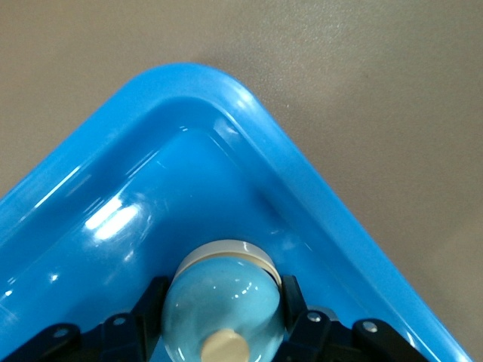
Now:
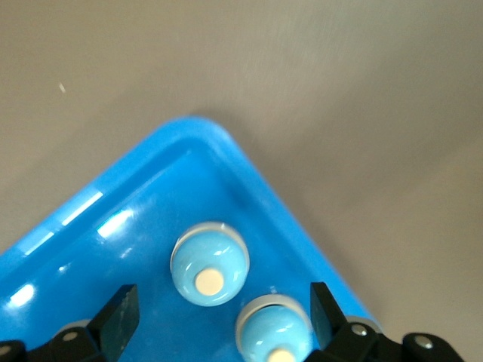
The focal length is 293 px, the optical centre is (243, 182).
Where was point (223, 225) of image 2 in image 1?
[244, 245]
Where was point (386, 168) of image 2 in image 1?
out of view
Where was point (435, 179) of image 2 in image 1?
out of view
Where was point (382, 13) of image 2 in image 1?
out of view
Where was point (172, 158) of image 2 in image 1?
[157, 137]
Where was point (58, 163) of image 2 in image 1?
out of view
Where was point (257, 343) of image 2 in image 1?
out of view
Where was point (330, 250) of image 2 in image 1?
[416, 277]
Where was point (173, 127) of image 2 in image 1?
[152, 77]
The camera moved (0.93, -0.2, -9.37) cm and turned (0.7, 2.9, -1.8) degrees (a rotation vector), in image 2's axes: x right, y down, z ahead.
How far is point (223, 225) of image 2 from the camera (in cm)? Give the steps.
Same point in image 1: (244, 245)
Lens distortion: small
With the camera's turn undone = (244, 245) rotated by (-0.7, -2.9, 1.8) degrees = (227, 249)
Disparity in y = 249 - 225 = 24 px
Pixels from centre = 249 - 182 = 67 px
Depth = (focal length · move down - pixels from centre · move ahead) / disparity = (293 · (-0.2) - 67 · (-9.37)) / 24 = (-58.6 - (-627.79)) / 24 = 569.19 / 24 = 23.7 cm
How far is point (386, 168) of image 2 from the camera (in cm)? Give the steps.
Same point in image 1: out of view, so can't triangulate
Estimated depth ≈ 25.3 cm
